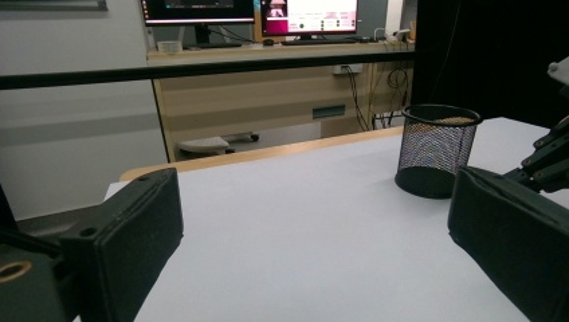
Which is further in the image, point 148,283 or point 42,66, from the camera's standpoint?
point 42,66

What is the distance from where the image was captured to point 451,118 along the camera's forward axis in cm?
37.4

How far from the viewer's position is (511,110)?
1.367 metres

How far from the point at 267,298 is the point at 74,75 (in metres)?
1.046

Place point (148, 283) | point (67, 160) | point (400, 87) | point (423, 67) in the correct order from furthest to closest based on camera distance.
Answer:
point (400, 87) > point (423, 67) > point (67, 160) > point (148, 283)

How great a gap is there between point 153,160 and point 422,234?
1377 mm

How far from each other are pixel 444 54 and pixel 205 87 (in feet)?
3.824

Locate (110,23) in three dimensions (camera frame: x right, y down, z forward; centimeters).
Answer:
(-70.7, -55.7, 116.9)

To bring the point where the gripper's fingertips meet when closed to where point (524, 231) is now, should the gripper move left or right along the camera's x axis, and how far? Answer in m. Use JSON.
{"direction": "right", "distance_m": 0.045}

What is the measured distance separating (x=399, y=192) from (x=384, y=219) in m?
0.070

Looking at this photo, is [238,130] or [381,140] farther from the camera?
[238,130]

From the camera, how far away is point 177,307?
223 millimetres

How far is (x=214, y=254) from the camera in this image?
0.911 ft

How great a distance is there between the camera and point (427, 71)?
1462 millimetres

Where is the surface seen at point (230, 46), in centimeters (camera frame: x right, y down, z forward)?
(-30.4, -63.2, 160.0)

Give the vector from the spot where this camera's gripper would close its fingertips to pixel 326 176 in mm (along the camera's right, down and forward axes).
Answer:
(50, 15, 309)

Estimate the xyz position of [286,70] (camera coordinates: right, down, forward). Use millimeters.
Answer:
(6, -472, 1515)

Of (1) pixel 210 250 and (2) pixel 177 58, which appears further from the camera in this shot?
(2) pixel 177 58

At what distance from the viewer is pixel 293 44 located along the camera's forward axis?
5.721ft

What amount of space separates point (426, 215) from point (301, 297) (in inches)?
7.15

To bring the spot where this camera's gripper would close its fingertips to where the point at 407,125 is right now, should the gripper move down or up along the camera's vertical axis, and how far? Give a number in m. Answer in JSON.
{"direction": "up", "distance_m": 0.051}

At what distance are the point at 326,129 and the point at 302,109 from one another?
2.163ft

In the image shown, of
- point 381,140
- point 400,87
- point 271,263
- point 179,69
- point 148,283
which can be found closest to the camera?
point 148,283

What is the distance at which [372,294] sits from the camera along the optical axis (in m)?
0.230

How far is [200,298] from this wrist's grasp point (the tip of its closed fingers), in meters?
0.173

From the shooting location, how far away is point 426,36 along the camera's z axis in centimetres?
140.6

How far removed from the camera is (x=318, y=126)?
2567 millimetres
